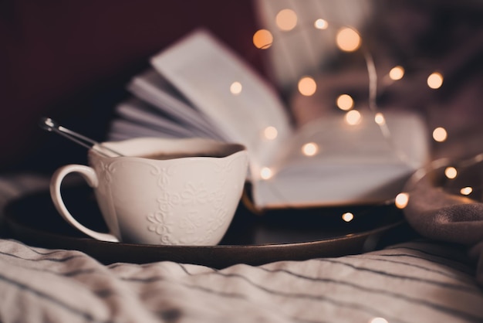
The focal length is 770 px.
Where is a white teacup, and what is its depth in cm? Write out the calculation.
Pixel: (161, 190)
Edges: (52, 195), (243, 184)
Size in pixels = sqrt((243 - 52)**2 + (195 - 184)**2) = 191 px
Physical size ~ 11.9 cm
Distance = focal length * physical size / size in pixels = 770 * 11.9 / 191 = 48.0 cm
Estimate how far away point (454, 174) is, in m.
0.561
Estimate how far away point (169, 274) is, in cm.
44.4
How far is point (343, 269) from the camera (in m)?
0.450
